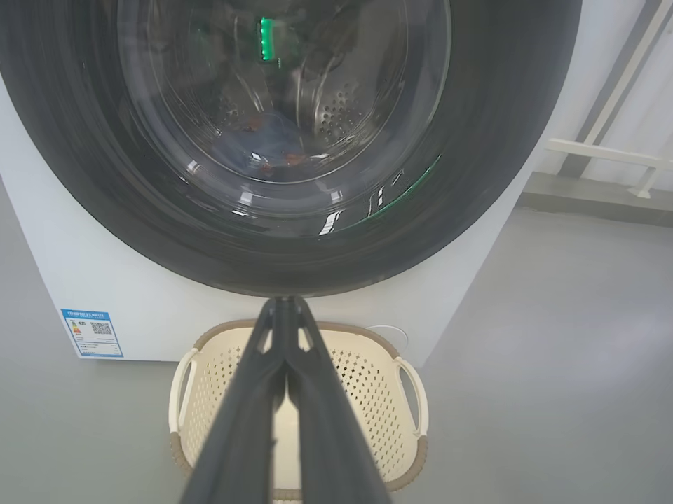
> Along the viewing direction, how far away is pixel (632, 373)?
768 mm.
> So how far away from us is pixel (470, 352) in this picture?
727 mm.
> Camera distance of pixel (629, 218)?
1529 mm.
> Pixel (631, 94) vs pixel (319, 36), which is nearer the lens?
Pixel (319, 36).
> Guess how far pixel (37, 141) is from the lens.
288 mm.
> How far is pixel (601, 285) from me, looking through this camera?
1049 mm.
